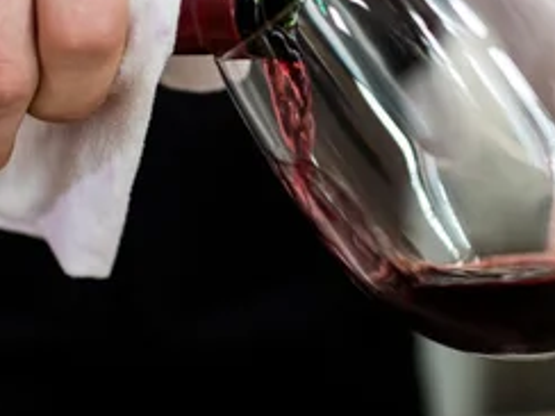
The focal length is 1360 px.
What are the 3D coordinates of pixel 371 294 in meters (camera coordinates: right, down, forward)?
(0.03, 0.03, 0.47)

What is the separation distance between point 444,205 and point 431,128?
0.02m

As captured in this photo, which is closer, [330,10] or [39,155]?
[330,10]

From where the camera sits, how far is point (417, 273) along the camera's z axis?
1.45 ft

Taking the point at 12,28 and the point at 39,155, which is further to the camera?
the point at 39,155

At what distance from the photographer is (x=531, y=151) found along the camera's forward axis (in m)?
0.43

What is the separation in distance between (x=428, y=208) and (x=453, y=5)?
6cm

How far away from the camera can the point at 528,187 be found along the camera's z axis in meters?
0.43

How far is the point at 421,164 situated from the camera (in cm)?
43

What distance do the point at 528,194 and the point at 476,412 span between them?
1.72 meters

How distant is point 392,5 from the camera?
418 millimetres

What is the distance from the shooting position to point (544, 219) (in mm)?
436

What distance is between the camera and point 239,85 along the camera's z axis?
1.39ft

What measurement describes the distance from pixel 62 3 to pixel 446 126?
0.12 m

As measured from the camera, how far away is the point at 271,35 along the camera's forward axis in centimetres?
42

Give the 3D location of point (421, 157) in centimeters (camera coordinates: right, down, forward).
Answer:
(5, -2, 42)

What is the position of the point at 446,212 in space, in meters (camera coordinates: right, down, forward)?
(0.05, 0.00, 0.43)

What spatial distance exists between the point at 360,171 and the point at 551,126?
6cm

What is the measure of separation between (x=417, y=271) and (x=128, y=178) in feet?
0.34

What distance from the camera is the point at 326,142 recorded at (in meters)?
0.43
